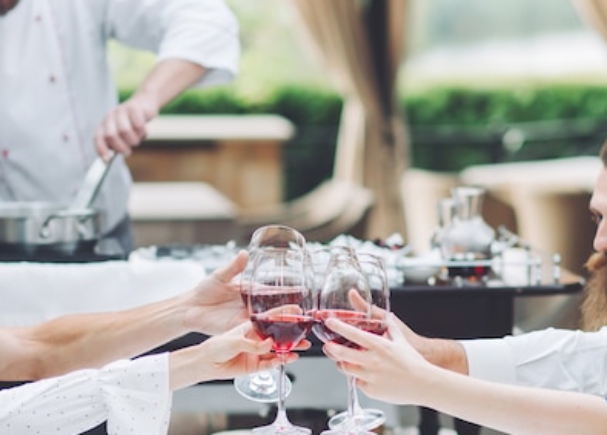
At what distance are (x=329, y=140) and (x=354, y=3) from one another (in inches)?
79.4

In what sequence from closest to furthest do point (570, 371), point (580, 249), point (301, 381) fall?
point (570, 371)
point (301, 381)
point (580, 249)

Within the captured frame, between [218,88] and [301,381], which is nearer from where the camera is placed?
[301,381]

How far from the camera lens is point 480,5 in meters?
11.3

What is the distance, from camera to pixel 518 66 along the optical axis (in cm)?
1120

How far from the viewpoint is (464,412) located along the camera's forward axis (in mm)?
2107

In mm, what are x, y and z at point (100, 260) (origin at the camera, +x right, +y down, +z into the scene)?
(-420, 89, 3497)

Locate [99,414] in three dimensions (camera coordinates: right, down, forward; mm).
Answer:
(-277, 267, 2286)

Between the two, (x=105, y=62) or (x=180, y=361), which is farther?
(x=105, y=62)

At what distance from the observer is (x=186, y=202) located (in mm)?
7225

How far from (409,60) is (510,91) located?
2.31 ft

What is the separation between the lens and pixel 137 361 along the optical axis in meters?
2.31

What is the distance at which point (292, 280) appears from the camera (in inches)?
86.9

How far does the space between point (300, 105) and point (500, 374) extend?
779cm

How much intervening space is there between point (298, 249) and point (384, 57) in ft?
16.9

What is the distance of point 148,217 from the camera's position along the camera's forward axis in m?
6.84

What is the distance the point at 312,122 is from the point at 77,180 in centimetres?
622

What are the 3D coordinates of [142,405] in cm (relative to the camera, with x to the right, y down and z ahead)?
(-22, 25, 228)

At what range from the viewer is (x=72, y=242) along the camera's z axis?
352 centimetres

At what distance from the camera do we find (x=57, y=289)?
132 inches

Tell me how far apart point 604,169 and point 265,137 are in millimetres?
5509

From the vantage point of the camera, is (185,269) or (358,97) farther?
(358,97)

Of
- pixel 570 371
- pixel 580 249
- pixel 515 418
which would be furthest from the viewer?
pixel 580 249
